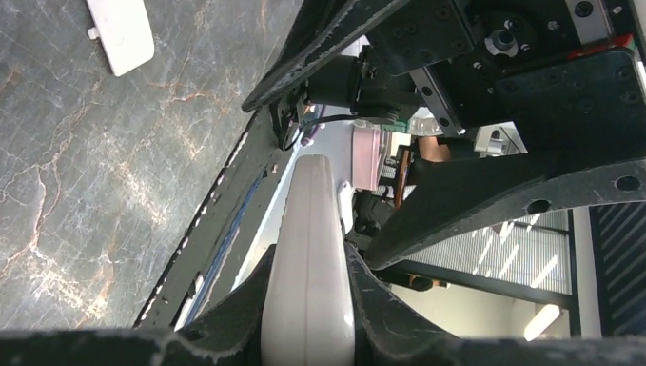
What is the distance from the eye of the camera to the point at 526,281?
4.07 m

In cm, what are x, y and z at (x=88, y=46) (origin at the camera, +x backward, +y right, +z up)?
(-20.4, -11.7, 6.8)

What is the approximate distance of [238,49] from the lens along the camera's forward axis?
0.35m

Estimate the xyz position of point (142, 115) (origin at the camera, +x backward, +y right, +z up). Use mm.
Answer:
(-251, -111, 41)

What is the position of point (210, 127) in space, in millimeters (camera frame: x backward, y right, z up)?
(-332, -91, 45)

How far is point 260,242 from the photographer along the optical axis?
0.48m

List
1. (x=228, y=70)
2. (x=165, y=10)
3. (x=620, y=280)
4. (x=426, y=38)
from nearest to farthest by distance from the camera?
1. (x=426, y=38)
2. (x=165, y=10)
3. (x=228, y=70)
4. (x=620, y=280)

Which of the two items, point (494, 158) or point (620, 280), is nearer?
point (494, 158)

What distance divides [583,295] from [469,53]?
4571mm

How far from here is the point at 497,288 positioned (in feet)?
13.26

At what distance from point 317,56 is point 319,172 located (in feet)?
0.14

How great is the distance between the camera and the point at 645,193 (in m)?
0.16

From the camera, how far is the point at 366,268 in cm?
11.5

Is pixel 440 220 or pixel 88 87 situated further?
pixel 88 87

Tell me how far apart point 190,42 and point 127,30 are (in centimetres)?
6.9

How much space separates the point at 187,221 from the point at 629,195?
27.9cm

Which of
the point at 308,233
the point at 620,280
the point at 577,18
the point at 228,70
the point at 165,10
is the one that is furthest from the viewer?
the point at 620,280

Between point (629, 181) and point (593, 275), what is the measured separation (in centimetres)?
468.3

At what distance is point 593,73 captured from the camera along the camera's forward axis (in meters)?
0.15

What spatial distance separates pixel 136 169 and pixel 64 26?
0.09 m

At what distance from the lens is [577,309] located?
385.6 cm

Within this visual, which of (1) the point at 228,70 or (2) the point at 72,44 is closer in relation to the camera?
(2) the point at 72,44

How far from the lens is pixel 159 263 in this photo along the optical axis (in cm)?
29.5
